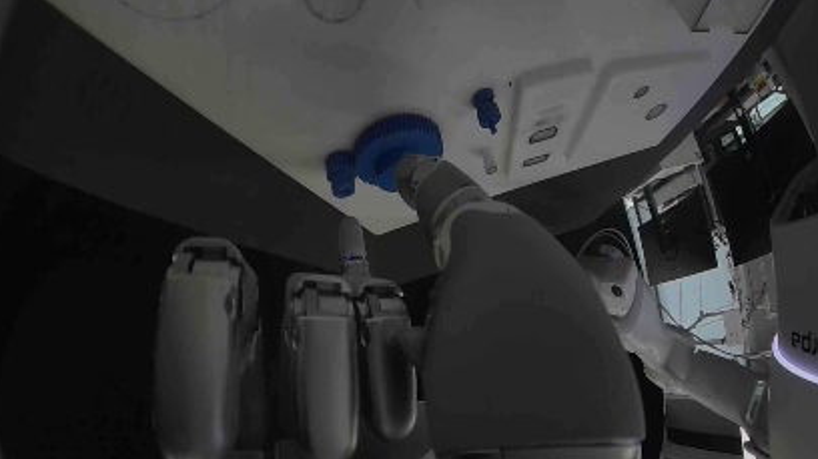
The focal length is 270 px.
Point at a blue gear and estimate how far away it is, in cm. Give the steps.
Position in the image: (383, 141)
Edge pixels: (359, 176), (430, 120)
Size in the image = √((430 − 359)² + (176 − 120)²) = 90 px
Actual size ≈ 5.4 cm
Depth = focal length × actual size / size in the image = 270 × 5.4 / 90 = 16.2 cm
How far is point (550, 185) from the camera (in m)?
0.323
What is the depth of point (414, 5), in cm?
9.4
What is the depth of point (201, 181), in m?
0.157
